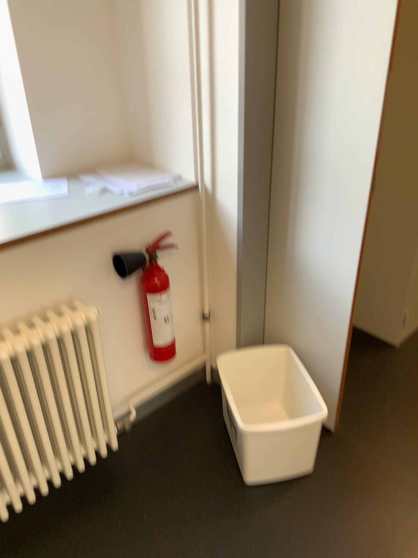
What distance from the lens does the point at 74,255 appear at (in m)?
1.53

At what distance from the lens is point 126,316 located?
1.77 metres

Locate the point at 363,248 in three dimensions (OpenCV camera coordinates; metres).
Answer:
(0.76, -0.12, 2.27)

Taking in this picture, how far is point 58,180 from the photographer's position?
1.83 metres

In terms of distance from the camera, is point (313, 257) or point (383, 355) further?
point (383, 355)

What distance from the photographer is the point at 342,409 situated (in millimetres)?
2002

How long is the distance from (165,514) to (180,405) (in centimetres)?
52

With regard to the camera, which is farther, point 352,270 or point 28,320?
point 352,270

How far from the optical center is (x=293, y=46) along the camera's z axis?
144 centimetres

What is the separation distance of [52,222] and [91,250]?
0.58ft

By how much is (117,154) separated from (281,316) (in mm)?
989

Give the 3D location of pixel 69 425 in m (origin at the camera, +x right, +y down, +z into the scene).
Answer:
(-0.46, 0.51, 1.54)

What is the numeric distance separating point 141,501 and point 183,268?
881 millimetres

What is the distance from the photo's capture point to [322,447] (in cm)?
185

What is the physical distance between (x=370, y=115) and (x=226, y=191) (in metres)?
0.55

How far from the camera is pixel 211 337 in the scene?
2121 mm

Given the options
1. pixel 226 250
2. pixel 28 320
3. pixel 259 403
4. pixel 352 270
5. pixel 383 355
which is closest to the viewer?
pixel 28 320

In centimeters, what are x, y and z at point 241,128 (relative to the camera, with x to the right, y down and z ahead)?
(11, -47, 152)

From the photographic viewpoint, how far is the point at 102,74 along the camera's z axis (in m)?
1.86

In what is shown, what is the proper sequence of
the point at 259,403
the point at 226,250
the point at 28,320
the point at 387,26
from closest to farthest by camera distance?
the point at 387,26 < the point at 28,320 < the point at 226,250 < the point at 259,403

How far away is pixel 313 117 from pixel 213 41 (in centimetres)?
41

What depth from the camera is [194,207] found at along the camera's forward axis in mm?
1806
